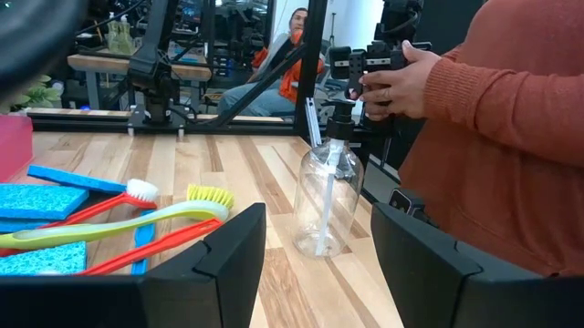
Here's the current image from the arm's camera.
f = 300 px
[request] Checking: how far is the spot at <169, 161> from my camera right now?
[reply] Depth: 57.4 cm.
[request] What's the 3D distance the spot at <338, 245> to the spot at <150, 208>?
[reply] Straight line: 26.0 cm.
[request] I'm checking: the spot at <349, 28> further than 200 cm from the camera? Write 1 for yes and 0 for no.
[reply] 1
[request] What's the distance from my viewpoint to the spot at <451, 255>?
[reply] Estimated at 6.7 cm.
